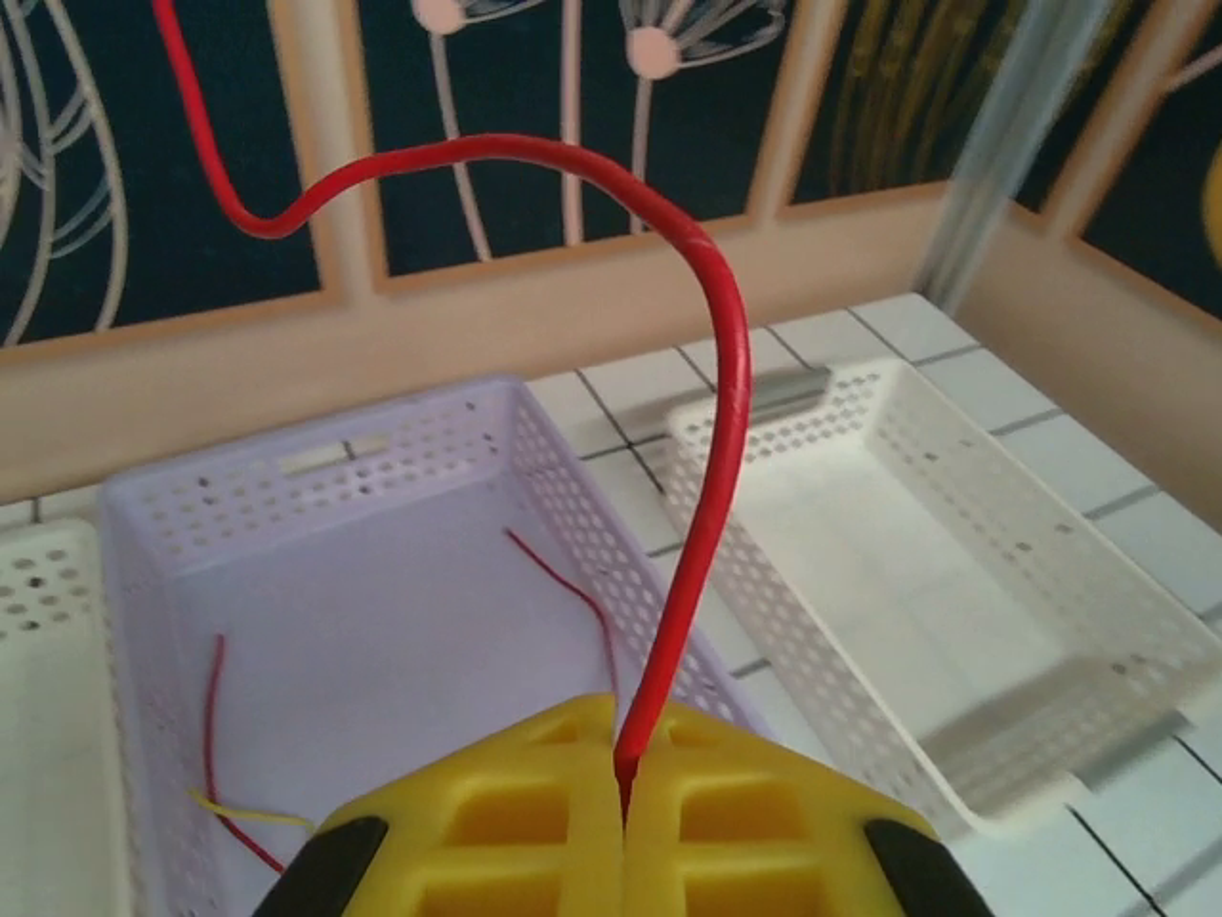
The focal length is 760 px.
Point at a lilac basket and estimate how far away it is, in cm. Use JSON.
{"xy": [392, 631], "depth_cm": 45.2}
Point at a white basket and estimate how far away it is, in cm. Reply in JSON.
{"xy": [965, 640], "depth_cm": 49.1}
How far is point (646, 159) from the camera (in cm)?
55.4
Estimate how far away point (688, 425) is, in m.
0.50
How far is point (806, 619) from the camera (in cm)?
40.4
